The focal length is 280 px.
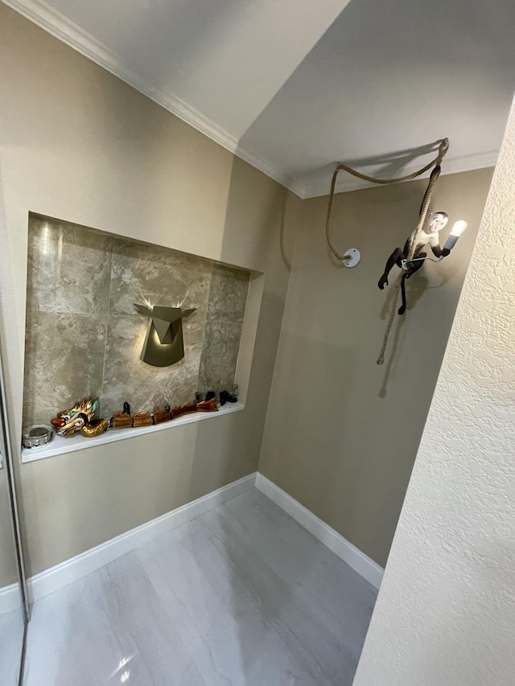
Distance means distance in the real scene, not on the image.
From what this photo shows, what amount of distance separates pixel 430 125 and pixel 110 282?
4.92 ft

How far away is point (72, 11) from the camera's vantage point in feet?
2.78

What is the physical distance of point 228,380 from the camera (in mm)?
2023

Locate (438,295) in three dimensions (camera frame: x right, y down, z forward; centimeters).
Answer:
(86, -23, 134)

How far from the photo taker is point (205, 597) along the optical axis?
138 centimetres

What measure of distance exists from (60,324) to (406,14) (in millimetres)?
1534

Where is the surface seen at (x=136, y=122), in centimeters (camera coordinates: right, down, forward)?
(-48, -88, 111)

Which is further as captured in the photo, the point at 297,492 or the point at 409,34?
the point at 297,492

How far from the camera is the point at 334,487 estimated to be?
1.76 m

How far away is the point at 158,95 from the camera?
113 centimetres

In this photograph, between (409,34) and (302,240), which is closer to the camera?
(409,34)

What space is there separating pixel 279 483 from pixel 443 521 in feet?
5.73

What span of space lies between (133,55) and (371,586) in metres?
2.68

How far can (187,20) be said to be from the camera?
83cm

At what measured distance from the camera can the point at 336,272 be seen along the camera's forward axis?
173 centimetres

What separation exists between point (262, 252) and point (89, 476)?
1514 millimetres

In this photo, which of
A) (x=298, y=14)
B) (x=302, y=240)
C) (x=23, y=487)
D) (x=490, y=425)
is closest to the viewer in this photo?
(x=490, y=425)

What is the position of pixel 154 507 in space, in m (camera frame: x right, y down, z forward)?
(-0.60, 0.97, 1.64)

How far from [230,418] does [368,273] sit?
126 centimetres

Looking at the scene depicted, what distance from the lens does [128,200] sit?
1155 millimetres

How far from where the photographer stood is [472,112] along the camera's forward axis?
3.28 ft

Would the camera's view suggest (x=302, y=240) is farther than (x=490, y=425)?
Yes

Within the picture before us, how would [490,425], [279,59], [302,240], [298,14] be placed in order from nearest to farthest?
[490,425] < [298,14] < [279,59] < [302,240]
